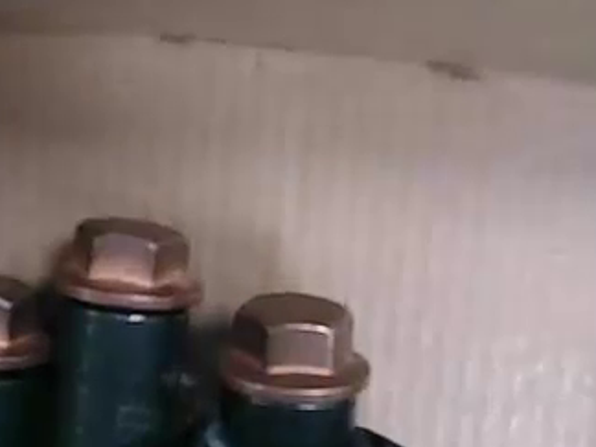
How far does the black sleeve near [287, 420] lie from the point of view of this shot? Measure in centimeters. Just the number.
10.5
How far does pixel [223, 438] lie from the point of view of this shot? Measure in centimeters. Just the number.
10.9
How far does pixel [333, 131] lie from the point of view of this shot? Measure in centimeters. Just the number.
12.4
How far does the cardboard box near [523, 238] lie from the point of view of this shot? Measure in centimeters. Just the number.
12.6
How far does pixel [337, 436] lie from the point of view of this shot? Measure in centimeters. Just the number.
10.8
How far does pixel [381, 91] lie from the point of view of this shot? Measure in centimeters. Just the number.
12.3
